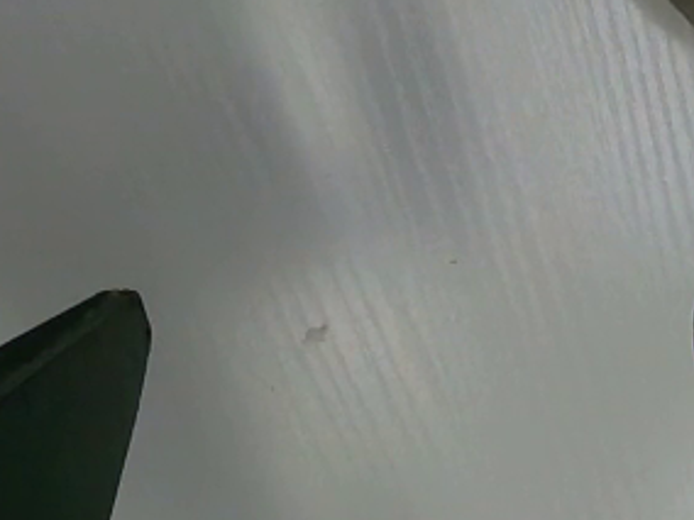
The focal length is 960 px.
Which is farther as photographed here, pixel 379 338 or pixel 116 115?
pixel 379 338

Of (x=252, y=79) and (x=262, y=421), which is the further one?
(x=262, y=421)

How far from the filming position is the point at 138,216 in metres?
0.217

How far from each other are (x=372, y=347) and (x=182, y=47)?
8.4 centimetres

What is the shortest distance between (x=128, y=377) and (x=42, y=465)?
0.032m

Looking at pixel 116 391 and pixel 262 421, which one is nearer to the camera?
pixel 116 391

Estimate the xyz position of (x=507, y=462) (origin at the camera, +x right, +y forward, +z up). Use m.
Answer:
(0.042, 0.249, -0.052)

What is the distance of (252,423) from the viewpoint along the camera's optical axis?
234mm

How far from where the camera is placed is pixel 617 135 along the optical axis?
231 millimetres

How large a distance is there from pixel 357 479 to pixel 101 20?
0.412 ft

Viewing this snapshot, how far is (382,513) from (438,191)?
0.275 feet

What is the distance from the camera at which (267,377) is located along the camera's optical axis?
232 millimetres

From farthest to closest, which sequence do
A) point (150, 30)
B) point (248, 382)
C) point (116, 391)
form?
point (248, 382), point (150, 30), point (116, 391)

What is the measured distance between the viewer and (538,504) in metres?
0.254

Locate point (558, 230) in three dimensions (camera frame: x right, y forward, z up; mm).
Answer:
(53, 235, 7)

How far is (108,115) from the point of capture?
8.26 inches

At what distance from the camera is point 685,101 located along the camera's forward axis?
0.760 ft

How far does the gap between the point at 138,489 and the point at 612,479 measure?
0.402 feet

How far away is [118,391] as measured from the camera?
0.463 ft

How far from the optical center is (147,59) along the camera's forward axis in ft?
0.682

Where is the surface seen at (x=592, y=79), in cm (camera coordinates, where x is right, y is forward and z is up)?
(6.0, 22.6, 4.4)

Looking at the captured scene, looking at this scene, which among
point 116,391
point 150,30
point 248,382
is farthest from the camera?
point 248,382

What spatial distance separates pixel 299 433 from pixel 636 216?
100 mm
